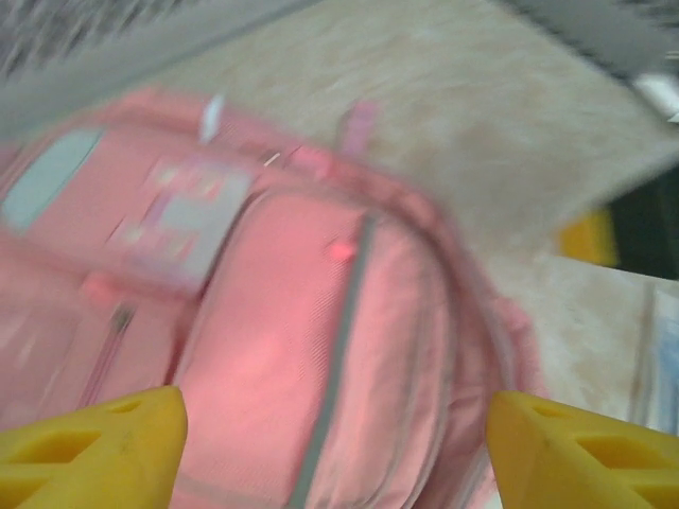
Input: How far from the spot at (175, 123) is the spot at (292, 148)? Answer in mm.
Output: Somewhere around 106 millimeters.
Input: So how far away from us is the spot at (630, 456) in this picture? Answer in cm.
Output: I'd estimate 7.0 centimeters.
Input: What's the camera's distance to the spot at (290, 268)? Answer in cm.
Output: 30.3 centimeters.
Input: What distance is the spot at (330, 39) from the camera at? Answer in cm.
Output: Close to 52.0 centimeters.
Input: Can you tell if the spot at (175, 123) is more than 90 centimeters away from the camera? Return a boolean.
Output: false
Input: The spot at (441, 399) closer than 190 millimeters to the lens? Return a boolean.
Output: false
